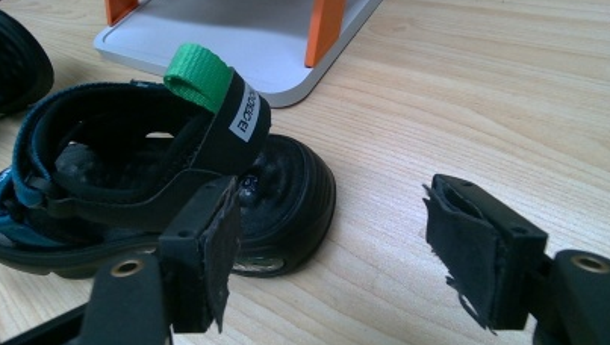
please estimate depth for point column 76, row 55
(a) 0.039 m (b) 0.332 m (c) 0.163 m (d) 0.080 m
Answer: b
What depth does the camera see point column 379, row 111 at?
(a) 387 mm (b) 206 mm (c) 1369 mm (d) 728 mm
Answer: b
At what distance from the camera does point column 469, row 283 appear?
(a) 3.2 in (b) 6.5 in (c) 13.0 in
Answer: a
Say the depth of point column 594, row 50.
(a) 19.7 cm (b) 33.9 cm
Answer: a
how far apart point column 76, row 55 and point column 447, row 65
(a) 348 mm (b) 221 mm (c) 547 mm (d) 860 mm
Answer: a
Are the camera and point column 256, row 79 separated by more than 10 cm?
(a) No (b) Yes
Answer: b
